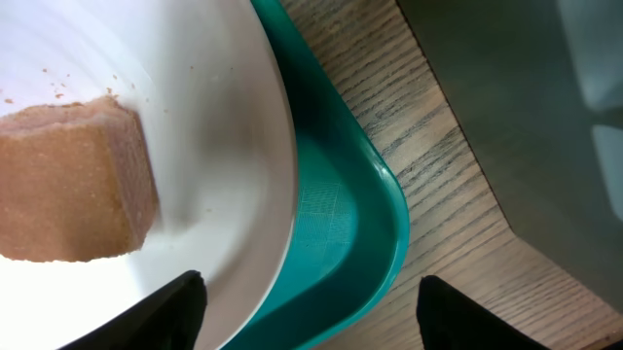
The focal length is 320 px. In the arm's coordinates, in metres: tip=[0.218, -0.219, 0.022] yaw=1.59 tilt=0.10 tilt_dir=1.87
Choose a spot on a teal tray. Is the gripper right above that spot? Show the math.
Teal tray: at (345, 258)
Going straight down, the gripper lands at: (302, 230)
Gap right in the picture: about 0.017 m
Gap up in the picture: about -0.013 m
Picture right, in the arm's axes = (cos(yaw), sin(yaw)) = (cos(1.59), sin(1.59)) = (-0.019, 1.000)
Picture up, in the arm's axes = (-sin(yaw), cos(yaw)) = (-1.000, -0.019)
Move = gap right * picture right + gap up * picture up = 0.017 * (-0.019, 1.000) + (-0.013) * (-1.000, -0.019) = (0.013, 0.017) m
New position = tip + move = (0.218, -0.219) + (0.013, 0.017) = (0.231, -0.202) m
Distance to move = sqrt(0.013^2 + 0.017^2) = 0.021 m
Lined up (within 0.02 m)? 0.021 >= 0.02, so no
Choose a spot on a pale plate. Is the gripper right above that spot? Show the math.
Pale plate: at (178, 54)
Going straight down, the gripper lands at: (302, 230)
Gap right in the picture: about -0.035 m
Gap up in the picture: about 0.065 m
Picture right, in the arm's axes = (cos(yaw), sin(yaw)) = (cos(1.59), sin(1.59)) = (-0.019, 1.000)
Picture up, in the arm's axes = (-sin(yaw), cos(yaw)) = (-1.000, -0.019)
Move = gap right * picture right + gap up * picture up = -0.035 * (-0.019, 1.000) + 0.065 * (-1.000, -0.019) = (-0.064, -0.036) m
New position = tip + move = (0.218, -0.219) + (-0.064, -0.036) = (0.154, -0.255) m
Distance to move = sqrt((-0.064)^2 + (-0.036)^2) = 0.073 m
Lined up (within 0.02 m)? 0.073 >= 0.02, so no
